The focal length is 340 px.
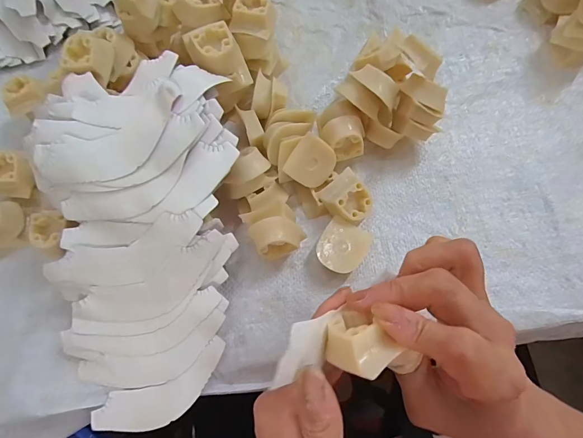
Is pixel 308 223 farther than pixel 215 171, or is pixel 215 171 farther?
pixel 308 223

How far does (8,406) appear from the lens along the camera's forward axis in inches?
10.75

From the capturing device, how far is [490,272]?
0.296 m

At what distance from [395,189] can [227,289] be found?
179mm

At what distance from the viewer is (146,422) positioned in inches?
10.46

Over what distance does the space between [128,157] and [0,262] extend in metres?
0.177

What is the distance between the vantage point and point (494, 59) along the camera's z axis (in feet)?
1.182

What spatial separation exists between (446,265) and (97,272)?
24.3 cm

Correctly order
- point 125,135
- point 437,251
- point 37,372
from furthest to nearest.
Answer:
point 37,372 → point 125,135 → point 437,251

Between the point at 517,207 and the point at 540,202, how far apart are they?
0.020m

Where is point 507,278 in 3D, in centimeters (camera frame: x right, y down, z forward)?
(18.5, 5.0, 29.3)

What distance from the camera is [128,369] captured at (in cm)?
27.5

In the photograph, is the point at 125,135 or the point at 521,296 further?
the point at 521,296

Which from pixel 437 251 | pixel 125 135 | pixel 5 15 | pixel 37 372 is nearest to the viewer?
pixel 437 251

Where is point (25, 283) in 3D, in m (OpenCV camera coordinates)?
(-0.236, 0.057, 0.304)

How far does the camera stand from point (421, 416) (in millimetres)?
179

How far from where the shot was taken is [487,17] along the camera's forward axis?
37.4 centimetres

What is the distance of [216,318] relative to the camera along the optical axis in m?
0.272

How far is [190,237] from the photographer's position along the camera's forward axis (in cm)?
25.2

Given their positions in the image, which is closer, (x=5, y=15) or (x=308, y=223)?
(x=308, y=223)

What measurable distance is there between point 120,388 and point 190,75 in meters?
0.251

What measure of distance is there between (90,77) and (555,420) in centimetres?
39.2

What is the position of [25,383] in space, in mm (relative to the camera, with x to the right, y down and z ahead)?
(-214, 132, 276)
